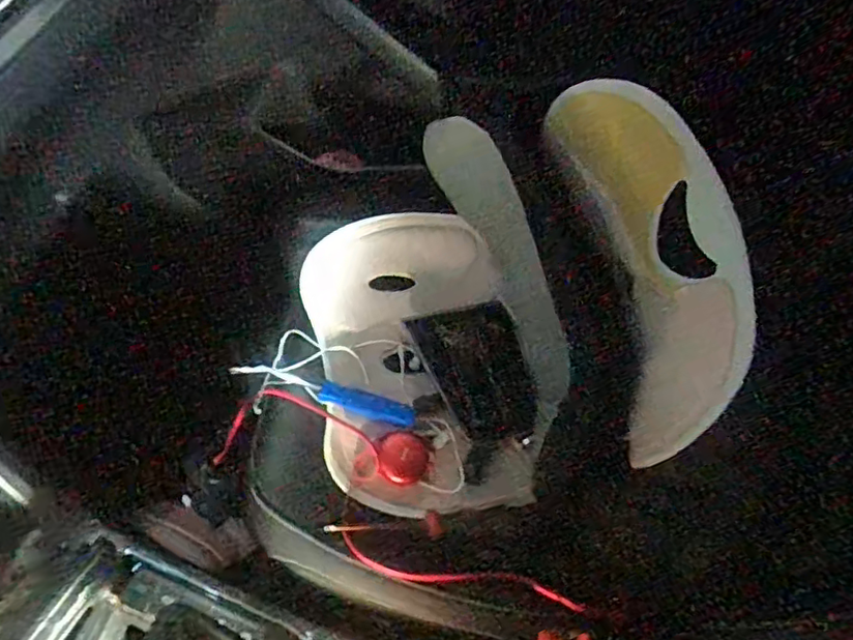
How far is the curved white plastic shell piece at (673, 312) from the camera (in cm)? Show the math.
Opposite edges: (600, 78), (695, 441)
Actual size ≈ 31.5 cm
Size in pixels = √((695 - 600)² + (441 - 78)²) = 375 px
Focal length ≈ 660 px
Depth = focal length · actual size / size in pixels = 660 · 31.5 / 375 = 55.4 cm
